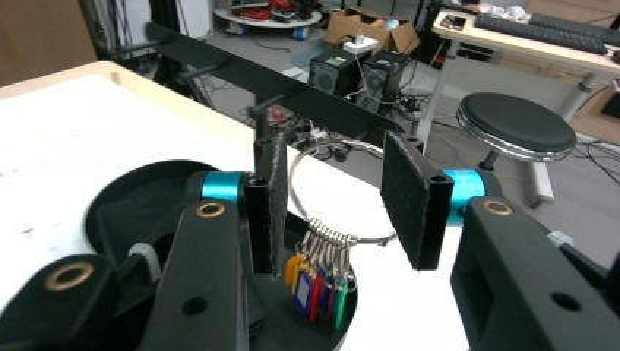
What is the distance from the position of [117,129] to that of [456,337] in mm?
515

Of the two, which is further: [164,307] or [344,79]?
[344,79]

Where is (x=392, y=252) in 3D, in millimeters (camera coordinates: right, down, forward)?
(94, 88, 360)

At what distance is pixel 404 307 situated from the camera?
310mm

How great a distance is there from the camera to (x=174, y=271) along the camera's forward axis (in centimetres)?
5.8

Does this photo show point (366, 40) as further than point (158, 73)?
Yes

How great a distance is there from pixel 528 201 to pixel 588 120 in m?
1.04

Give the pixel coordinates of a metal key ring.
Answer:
(372, 242)

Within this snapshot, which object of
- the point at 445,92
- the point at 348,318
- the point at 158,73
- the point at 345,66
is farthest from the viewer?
the point at 445,92

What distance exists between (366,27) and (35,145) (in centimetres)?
230.2

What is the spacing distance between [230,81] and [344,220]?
223 mm

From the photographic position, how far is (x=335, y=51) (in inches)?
64.95

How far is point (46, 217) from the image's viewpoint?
1.129 feet

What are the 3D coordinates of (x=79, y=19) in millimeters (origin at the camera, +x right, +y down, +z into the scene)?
(-1185, -799, 1622)

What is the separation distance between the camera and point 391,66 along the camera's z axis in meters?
1.62

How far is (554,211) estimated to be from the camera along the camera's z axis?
142.3cm

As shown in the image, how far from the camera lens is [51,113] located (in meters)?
0.49

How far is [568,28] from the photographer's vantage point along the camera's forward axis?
1.23 m
